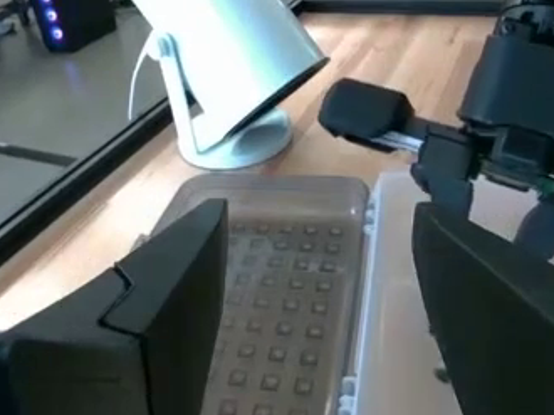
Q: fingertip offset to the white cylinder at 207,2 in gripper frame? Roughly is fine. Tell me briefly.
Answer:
Travel 65 mm left, 11 mm up and 311 mm forward.
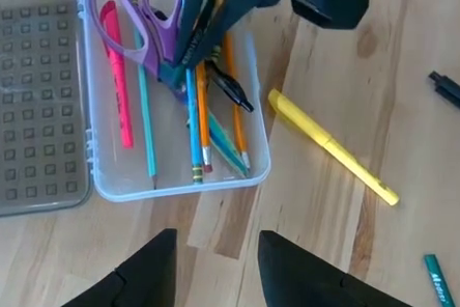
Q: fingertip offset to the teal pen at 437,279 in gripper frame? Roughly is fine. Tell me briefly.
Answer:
Travel 182 mm right, 100 mm down and 126 mm forward.
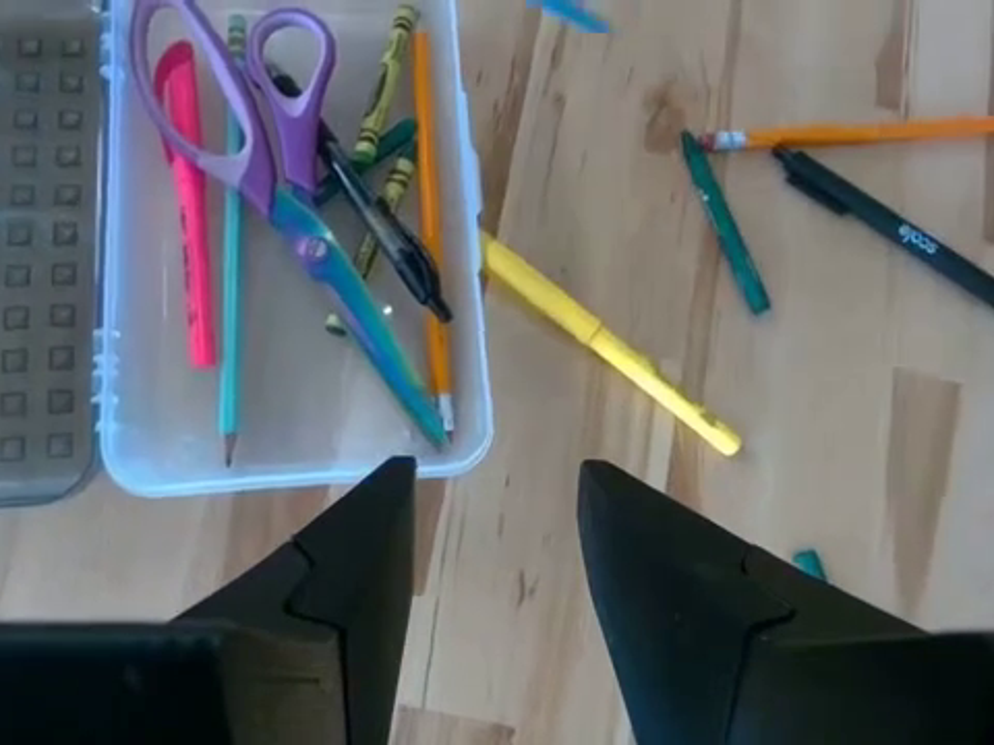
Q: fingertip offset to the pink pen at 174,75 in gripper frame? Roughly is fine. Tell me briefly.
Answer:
Travel 120 mm left, 78 mm up and 194 mm forward.
